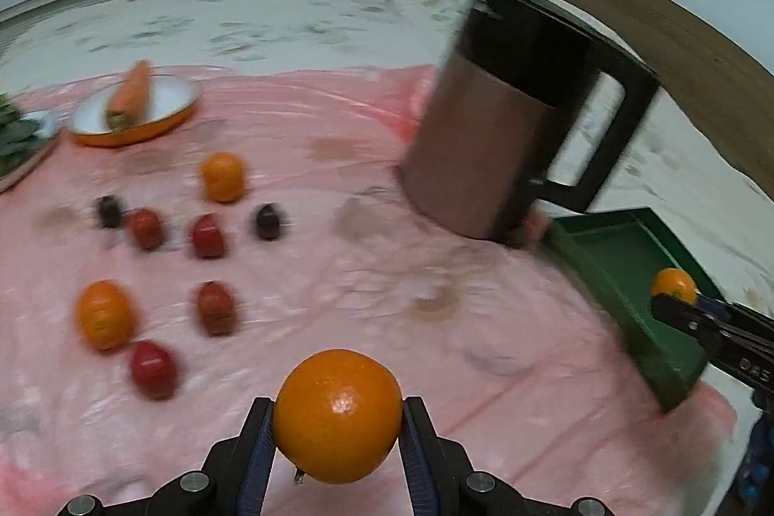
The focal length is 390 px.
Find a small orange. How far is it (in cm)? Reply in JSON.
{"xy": [337, 413], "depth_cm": 10.1}
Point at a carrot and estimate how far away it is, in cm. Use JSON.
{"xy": [128, 107], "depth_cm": 33.1}
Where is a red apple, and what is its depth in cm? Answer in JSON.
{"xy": [151, 365], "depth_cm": 20.2}
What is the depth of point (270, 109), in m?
0.411
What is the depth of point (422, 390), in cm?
23.1
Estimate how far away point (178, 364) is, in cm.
22.3
